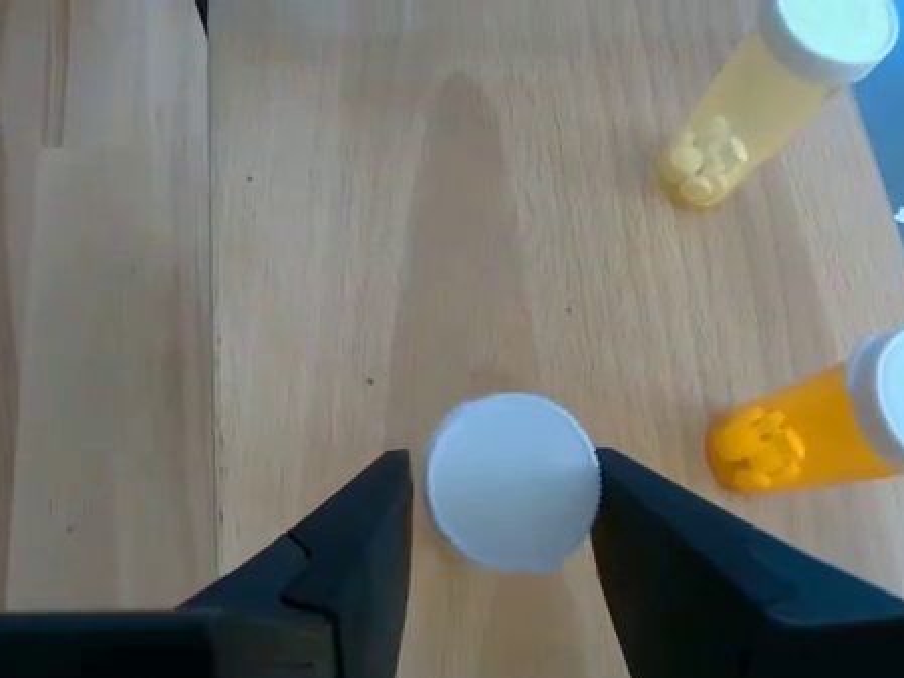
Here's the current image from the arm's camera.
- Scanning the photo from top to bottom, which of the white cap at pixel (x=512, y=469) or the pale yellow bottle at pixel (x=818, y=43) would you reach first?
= the pale yellow bottle
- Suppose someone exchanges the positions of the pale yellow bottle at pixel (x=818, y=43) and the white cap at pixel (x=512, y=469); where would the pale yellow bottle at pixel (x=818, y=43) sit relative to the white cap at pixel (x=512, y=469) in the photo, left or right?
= left
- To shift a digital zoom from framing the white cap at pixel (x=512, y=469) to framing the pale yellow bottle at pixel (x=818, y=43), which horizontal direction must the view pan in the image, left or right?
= right
